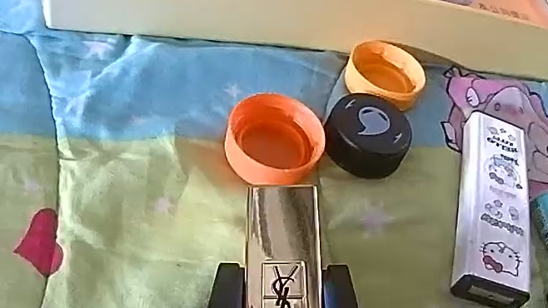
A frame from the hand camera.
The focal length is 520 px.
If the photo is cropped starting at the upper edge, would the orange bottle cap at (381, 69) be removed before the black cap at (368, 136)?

yes

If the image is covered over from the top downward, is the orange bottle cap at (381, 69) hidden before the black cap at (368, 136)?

yes

